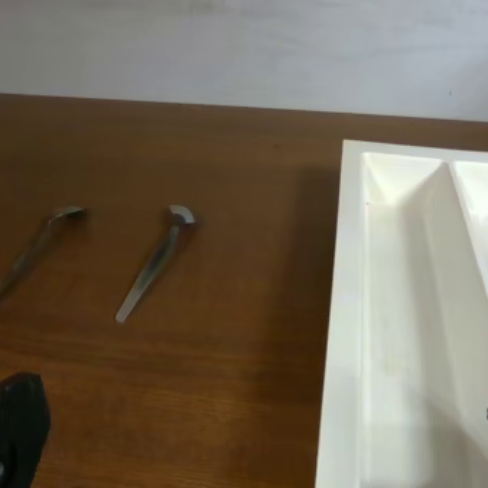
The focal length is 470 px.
1. Does reaching the silver utensil @ (74, 212) mean moving the hand left or right?
Left
2. How much reach is still needed along the approach axis to get level with the silver utensil @ (74, 212)?
31.0 cm
